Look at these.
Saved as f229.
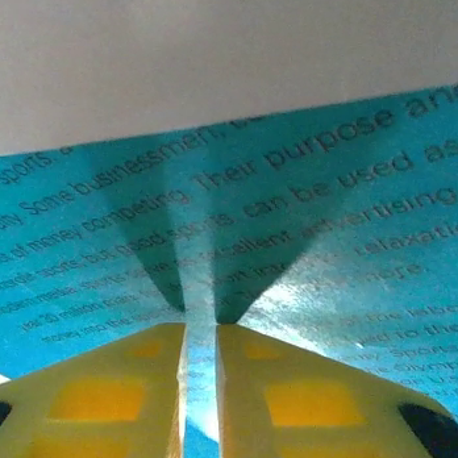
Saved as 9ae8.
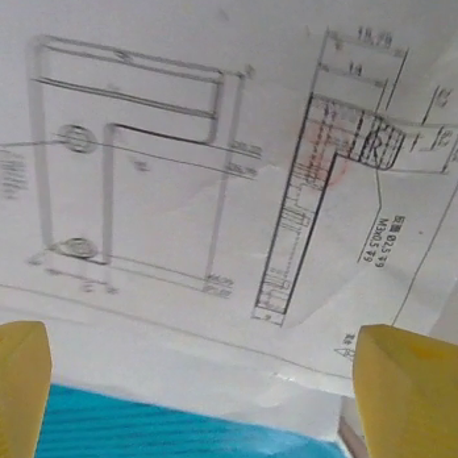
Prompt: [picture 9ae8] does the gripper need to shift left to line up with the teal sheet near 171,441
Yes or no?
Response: yes

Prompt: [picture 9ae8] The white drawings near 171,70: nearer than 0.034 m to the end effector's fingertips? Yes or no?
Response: no

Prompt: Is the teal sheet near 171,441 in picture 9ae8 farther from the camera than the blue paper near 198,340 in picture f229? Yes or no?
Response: yes

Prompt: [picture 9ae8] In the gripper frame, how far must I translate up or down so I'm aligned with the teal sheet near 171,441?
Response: down: 0.128 m

